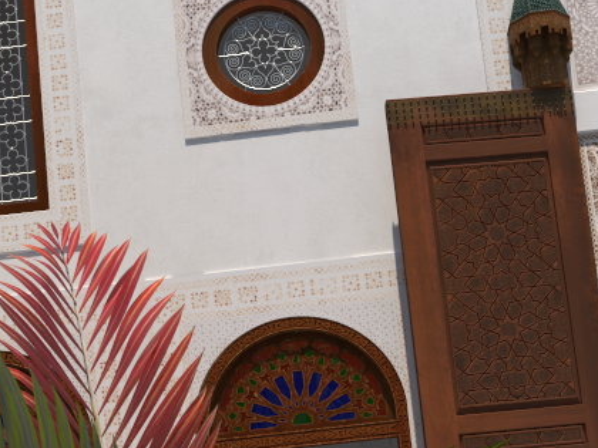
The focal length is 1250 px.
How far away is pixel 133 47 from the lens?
4.19 metres

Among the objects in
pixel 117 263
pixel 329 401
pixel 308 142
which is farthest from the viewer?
pixel 308 142

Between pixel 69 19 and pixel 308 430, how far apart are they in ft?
5.11

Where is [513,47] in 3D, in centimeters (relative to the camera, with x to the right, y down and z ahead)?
(66, -53, 404)

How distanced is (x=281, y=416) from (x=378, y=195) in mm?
756

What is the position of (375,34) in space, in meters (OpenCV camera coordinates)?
(0.24, -0.59, 4.16)

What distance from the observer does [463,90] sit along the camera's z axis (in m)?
4.08

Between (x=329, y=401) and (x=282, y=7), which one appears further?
(x=282, y=7)

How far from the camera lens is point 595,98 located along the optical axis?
4023 millimetres

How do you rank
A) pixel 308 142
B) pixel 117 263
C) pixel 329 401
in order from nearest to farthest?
1. pixel 117 263
2. pixel 329 401
3. pixel 308 142

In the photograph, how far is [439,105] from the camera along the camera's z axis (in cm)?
395

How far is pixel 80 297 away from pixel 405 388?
105cm

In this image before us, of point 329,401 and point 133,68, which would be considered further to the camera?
point 133,68

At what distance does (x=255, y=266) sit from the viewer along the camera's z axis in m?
3.92

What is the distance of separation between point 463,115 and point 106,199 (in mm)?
1139

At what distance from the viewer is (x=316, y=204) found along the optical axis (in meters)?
3.98

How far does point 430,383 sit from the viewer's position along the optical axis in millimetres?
3645

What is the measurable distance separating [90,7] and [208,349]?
1207 millimetres

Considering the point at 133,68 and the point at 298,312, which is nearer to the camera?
the point at 298,312

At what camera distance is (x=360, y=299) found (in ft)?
12.7

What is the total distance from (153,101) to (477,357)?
1330 mm

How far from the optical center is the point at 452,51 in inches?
162

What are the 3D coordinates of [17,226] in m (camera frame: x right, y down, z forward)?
(-0.88, 0.01, 4.00)
